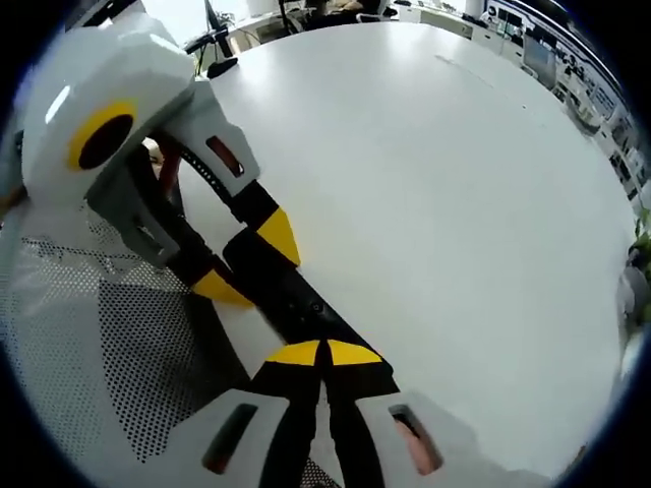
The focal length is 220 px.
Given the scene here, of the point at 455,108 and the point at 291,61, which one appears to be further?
the point at 291,61

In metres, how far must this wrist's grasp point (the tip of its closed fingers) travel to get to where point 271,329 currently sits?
0.052

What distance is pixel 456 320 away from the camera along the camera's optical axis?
0.412 feet

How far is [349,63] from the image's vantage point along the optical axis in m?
0.291

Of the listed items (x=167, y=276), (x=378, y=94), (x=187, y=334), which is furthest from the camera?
(x=378, y=94)

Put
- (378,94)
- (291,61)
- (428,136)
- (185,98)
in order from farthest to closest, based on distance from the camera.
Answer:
(291,61), (378,94), (428,136), (185,98)

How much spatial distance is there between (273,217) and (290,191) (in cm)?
7.0

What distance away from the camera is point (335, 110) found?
0.744ft

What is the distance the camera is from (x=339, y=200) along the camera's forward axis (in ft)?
0.574

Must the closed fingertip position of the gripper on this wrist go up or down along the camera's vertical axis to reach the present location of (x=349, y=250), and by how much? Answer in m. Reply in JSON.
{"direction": "up", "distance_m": 0.050}

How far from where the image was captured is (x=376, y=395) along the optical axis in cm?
5.5

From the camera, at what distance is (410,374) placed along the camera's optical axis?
0.384 feet

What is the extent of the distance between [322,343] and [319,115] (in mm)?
240

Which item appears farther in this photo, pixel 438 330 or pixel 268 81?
pixel 268 81

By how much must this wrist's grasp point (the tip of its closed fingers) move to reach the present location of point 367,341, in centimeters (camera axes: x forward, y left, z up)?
(0.4, -1.8, -1.0)

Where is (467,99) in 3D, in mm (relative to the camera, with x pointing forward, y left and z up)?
(221, -225, 227)

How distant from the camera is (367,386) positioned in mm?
62

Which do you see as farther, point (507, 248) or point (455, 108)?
point (455, 108)

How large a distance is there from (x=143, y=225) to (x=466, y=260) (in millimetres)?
217

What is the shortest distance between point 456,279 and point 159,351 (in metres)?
0.235

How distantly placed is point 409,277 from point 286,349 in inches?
3.85

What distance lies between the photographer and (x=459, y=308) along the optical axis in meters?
0.128

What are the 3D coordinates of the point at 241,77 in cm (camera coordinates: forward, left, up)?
(33.3, 17.7, 35.6)

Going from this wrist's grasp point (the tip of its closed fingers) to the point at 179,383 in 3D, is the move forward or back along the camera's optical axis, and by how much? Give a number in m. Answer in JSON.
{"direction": "back", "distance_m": 0.021}

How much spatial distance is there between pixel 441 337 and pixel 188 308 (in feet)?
0.649

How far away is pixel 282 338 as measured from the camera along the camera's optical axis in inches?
5.46

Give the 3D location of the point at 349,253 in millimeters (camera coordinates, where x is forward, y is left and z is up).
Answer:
(157, -19, -8)
